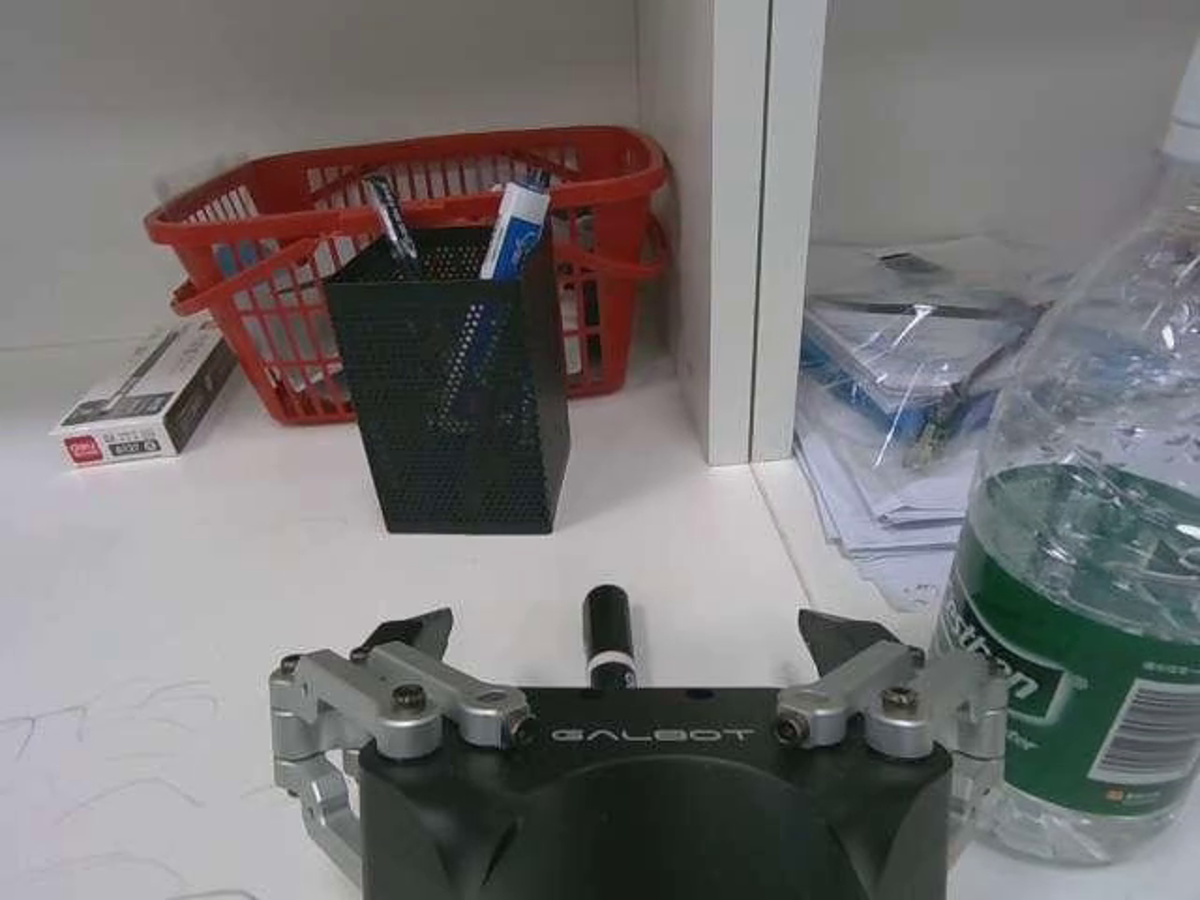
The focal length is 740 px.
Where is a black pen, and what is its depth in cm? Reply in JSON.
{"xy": [604, 636], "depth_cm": 23.4}
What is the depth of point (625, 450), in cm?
35.3
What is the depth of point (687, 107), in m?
0.31
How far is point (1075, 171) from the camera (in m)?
0.51
